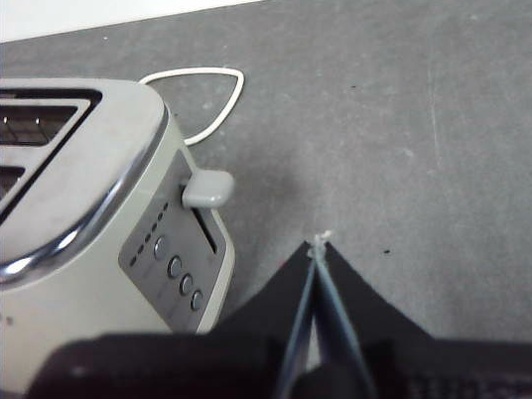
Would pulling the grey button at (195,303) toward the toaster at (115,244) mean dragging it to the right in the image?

no

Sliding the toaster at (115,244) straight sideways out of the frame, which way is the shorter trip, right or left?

left

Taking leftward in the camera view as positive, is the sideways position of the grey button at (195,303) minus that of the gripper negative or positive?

positive

